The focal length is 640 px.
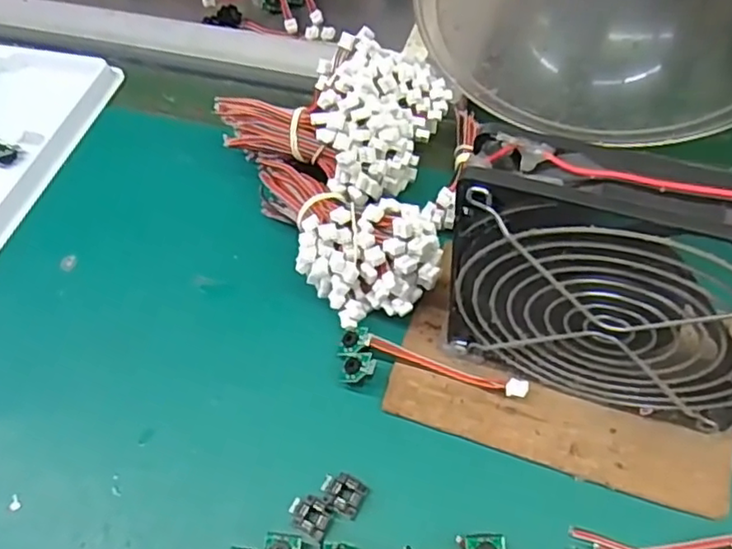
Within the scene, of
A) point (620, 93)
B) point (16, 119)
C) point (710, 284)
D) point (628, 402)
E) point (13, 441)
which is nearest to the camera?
point (710, 284)

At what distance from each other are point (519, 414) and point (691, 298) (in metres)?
0.10

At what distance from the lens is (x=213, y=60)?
1.413ft

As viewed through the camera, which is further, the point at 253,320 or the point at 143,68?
the point at 143,68

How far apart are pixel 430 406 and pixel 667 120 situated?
0.649ft

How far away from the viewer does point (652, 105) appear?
1.099 feet

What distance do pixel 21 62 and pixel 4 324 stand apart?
0.725ft

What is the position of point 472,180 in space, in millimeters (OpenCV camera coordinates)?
(34, -30, 201)

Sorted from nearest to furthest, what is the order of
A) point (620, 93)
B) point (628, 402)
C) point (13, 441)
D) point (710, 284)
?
point (710, 284) → point (628, 402) → point (13, 441) → point (620, 93)

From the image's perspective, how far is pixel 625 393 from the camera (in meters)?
0.26

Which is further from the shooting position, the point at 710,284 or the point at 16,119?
the point at 16,119

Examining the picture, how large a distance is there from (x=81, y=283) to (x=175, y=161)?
0.09m

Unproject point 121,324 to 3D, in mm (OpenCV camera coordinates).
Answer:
(-125, 25, 324)

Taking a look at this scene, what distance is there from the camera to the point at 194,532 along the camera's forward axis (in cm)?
26.5

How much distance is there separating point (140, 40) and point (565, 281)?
0.35 meters

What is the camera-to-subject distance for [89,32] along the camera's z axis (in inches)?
17.33

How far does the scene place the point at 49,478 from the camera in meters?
0.28

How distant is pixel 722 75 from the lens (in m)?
0.31

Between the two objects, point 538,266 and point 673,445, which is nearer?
point 538,266

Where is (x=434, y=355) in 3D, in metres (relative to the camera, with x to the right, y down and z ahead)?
(0.032, 0.038, 0.296)

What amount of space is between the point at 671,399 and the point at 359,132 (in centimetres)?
18.2

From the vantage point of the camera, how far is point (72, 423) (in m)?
0.30

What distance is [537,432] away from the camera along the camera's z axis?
0.27 meters
